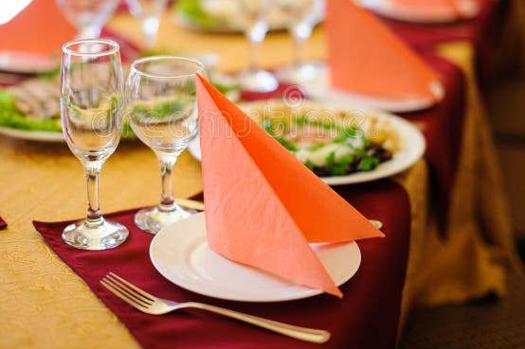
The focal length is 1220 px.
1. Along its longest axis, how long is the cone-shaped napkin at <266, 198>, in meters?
~0.210 meters
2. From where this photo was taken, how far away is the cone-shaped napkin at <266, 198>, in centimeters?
~96.6 centimeters
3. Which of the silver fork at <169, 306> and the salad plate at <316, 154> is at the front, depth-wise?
The silver fork
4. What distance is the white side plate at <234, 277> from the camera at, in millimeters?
~964 millimeters
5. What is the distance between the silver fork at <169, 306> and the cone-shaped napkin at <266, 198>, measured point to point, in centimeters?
~11.5 centimeters
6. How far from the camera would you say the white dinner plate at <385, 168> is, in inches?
~45.4 inches
